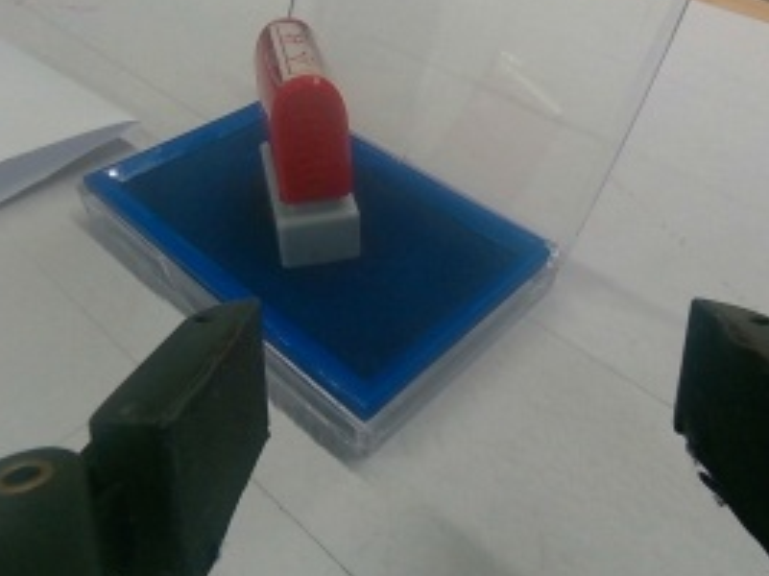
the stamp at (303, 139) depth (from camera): 15.9 cm
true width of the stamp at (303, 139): 2.3 cm
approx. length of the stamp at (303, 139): 6.8 cm
